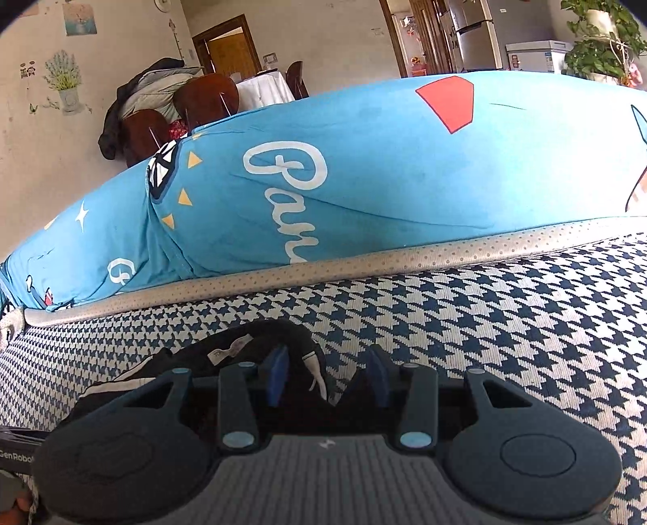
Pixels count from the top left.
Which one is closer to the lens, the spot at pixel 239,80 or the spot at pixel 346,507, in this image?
Of the spot at pixel 239,80 and the spot at pixel 346,507, the shallower in depth is the spot at pixel 346,507.
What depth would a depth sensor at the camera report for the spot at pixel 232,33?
Along the camera's viewing axis, the spot at pixel 232,33 is 288.7 cm out.
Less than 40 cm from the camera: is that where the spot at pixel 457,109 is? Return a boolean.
True
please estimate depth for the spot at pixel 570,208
Relative to the camera, the spot at pixel 570,208 sits at a depth of 23.7 cm.
